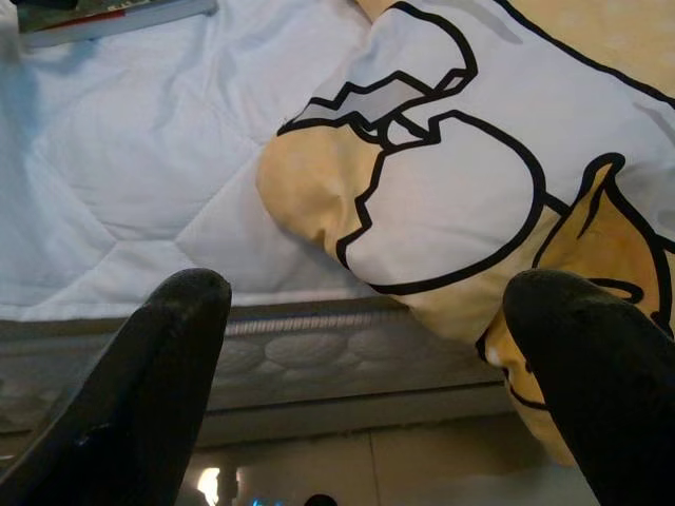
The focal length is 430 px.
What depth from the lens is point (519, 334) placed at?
0.096 m

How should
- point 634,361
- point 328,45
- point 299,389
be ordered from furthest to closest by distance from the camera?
point 299,389 > point 328,45 > point 634,361

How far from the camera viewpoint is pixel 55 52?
31.2cm

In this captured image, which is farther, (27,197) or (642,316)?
(27,197)

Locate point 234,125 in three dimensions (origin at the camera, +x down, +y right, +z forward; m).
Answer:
(-0.085, -0.069, 0.291)

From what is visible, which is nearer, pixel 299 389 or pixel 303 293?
pixel 303 293

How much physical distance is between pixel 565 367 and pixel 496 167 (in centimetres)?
17.2

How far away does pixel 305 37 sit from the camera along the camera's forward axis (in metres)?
0.331

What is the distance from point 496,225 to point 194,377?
18.6 cm

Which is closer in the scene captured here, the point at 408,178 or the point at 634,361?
the point at 634,361

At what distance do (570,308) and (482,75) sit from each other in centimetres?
21.8

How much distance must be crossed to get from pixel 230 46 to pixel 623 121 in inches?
10.66

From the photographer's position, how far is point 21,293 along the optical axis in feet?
0.856

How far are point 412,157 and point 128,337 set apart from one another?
206 mm

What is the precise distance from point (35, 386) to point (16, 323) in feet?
0.446

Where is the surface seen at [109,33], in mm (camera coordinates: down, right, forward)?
(-166, -173, 324)

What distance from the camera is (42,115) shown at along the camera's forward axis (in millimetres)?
287

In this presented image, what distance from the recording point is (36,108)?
0.947ft

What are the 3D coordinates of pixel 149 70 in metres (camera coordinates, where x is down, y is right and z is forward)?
(-0.132, -0.137, 0.310)

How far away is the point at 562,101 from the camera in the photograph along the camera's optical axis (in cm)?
23.9

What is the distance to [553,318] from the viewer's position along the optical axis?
0.268 feet

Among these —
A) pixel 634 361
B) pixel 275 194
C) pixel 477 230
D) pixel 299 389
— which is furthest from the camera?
pixel 299 389

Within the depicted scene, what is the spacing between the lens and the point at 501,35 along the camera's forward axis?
26.4cm
